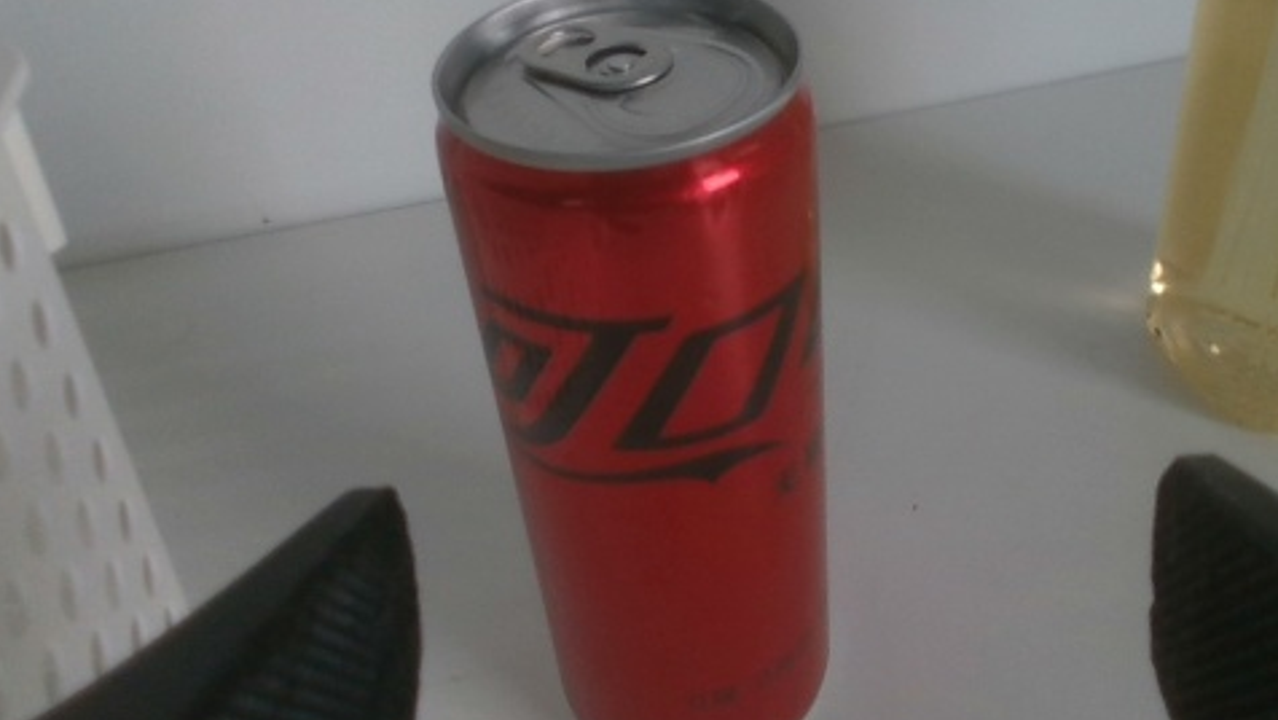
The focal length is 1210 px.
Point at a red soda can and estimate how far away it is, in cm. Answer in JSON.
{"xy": [640, 347], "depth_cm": 16.9}
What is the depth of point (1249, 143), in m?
0.273
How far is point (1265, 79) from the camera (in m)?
0.263
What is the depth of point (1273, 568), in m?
0.094
